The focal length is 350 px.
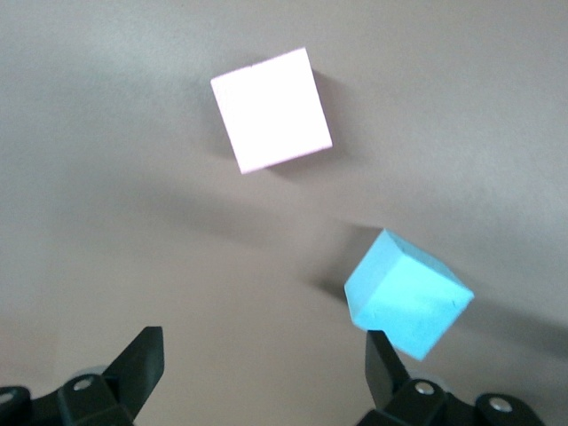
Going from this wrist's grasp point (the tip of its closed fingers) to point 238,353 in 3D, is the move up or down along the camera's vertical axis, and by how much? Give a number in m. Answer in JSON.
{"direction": "down", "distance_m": 0.066}

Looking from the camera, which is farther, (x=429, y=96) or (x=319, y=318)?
(x=319, y=318)

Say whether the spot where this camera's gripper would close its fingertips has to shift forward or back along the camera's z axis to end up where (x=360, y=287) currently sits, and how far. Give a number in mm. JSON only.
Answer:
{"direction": "forward", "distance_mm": 94}

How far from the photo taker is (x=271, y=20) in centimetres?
25.3

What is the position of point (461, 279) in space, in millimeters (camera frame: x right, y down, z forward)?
(149, 53, 291)

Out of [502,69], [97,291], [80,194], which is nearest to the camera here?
[502,69]

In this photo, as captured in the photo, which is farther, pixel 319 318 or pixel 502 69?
pixel 319 318

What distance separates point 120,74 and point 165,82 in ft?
0.121

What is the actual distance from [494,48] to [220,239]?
0.841 ft

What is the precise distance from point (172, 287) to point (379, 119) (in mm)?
227

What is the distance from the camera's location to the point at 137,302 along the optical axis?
31.5 centimetres

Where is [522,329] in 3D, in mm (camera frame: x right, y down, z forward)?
(206, 99, 298)

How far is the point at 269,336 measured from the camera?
31.6 cm

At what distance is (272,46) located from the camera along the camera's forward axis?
0.845 feet

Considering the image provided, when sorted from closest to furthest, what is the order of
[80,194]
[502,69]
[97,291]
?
[502,69], [80,194], [97,291]

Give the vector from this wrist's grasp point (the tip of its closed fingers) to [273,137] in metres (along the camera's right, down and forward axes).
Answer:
(0.002, -0.112, 0.050)

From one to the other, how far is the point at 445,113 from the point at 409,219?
0.086m

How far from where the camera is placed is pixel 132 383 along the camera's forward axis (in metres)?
0.121

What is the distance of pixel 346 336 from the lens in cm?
31.1

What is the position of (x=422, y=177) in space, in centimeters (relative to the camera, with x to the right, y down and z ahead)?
(10.8, -3.2, 27.3)

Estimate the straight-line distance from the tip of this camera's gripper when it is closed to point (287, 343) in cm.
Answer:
16.2

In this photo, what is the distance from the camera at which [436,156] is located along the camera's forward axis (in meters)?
0.268

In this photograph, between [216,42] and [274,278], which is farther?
[274,278]

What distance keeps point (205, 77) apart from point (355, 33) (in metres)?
0.118

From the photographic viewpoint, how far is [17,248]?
1.017 feet

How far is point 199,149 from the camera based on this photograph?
279 millimetres

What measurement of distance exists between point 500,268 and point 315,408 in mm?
213
